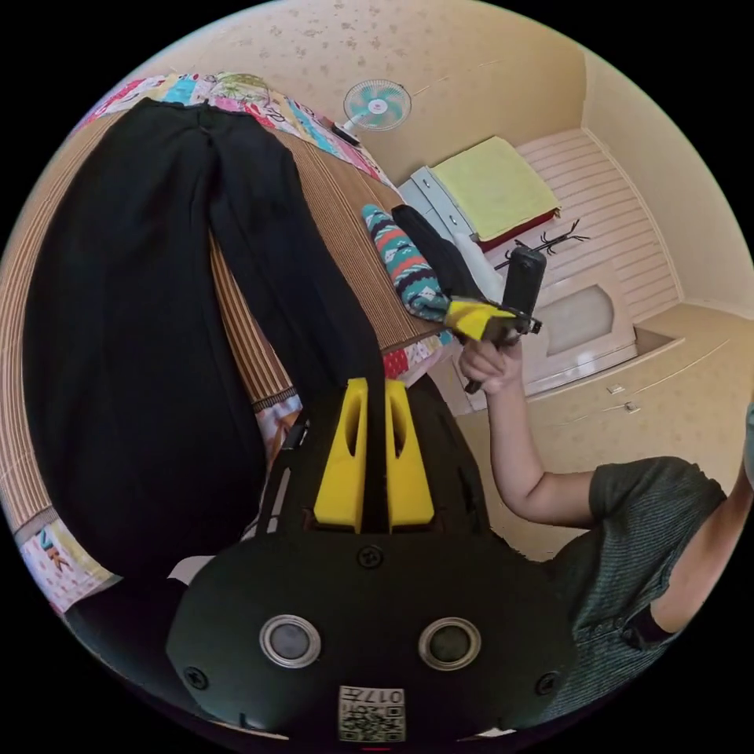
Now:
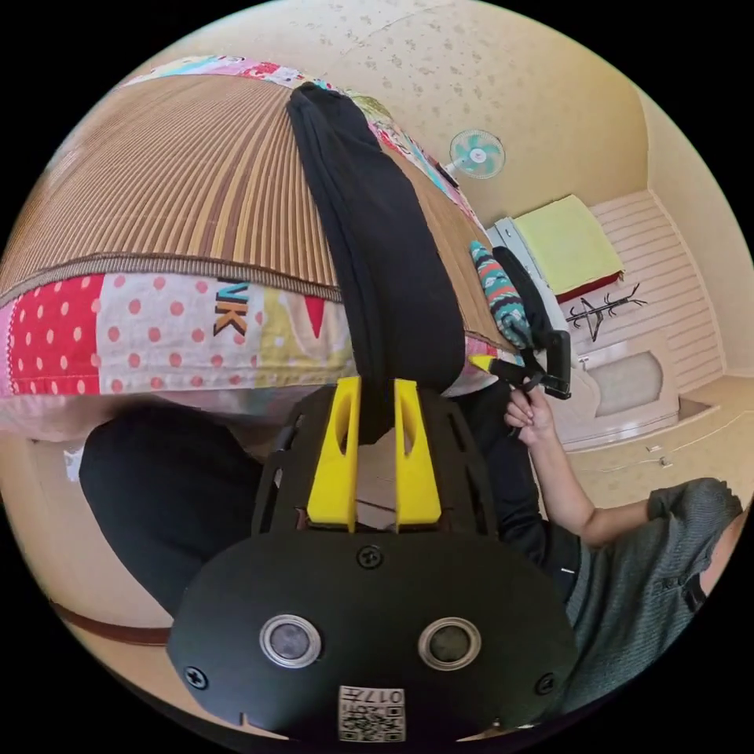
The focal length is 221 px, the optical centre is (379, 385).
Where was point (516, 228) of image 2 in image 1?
[435, 177]
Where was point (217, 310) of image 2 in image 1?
out of view
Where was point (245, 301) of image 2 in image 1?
out of view
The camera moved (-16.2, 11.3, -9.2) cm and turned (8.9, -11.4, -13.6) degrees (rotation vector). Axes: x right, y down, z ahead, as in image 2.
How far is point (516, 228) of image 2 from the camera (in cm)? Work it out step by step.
In image 1: (435, 177)
Lens distortion: too large to triangulate
Estimated depth ≈ 165.1 cm
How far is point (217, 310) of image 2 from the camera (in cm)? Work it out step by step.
In image 1: out of view, so can't triangulate
Estimated depth ≈ 11.8 cm
